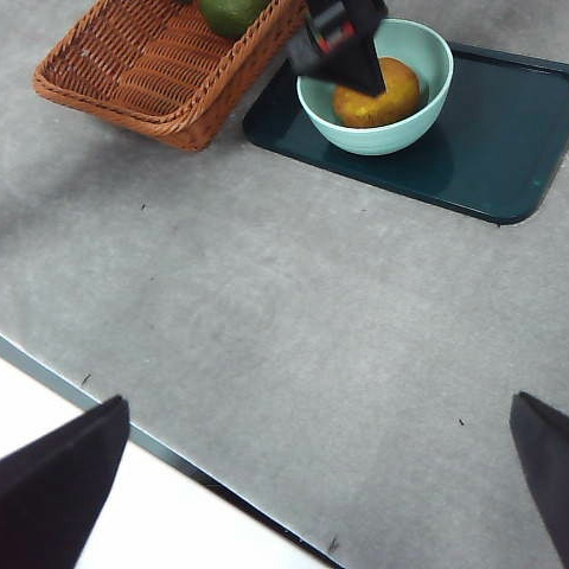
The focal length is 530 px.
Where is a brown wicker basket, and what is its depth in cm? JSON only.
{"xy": [140, 64], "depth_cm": 55.3}
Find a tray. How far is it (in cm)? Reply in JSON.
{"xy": [485, 162], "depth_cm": 42.0}
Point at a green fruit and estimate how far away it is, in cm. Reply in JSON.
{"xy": [219, 20], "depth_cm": 50.8}
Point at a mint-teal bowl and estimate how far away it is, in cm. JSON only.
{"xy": [403, 40], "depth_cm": 43.5}
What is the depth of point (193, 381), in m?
0.39
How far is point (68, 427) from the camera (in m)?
0.10
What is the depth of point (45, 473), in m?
0.09
